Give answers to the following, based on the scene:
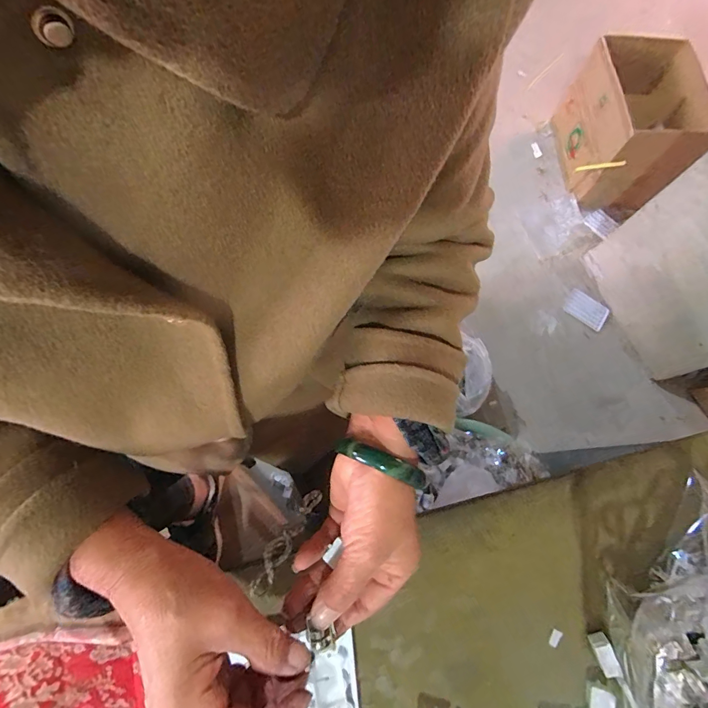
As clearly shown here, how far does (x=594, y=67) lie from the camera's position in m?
1.125

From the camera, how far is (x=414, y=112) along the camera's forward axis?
15.9cm

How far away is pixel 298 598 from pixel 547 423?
3.175 ft

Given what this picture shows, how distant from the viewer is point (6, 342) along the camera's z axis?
0.551 feet

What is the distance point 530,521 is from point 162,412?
1.035 feet

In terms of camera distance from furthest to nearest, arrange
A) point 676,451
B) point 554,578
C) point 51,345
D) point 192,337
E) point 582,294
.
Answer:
point 582,294
point 676,451
point 554,578
point 192,337
point 51,345

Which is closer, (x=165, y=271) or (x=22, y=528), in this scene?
(x=165, y=271)

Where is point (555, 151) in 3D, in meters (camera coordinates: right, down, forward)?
(0.681, -0.686, 1.281)

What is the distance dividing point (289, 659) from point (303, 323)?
7.83 inches

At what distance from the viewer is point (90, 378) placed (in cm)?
19.6

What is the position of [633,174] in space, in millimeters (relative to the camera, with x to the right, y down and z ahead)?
(849, -545, 1150)

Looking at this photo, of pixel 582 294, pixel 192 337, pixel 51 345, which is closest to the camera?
pixel 51 345

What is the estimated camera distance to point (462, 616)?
319 mm

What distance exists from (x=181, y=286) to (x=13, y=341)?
7.5 cm

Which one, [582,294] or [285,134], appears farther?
[582,294]

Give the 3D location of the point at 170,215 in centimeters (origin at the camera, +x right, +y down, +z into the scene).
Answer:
(-7.2, -5.4, 14.7)

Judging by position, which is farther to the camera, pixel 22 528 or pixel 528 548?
pixel 528 548

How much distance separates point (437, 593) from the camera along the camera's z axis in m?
0.322

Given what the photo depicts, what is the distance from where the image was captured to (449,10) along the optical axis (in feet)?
0.458

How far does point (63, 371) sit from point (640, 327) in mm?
1301

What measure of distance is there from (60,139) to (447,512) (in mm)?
356

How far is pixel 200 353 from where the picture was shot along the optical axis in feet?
0.716

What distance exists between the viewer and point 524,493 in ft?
1.125
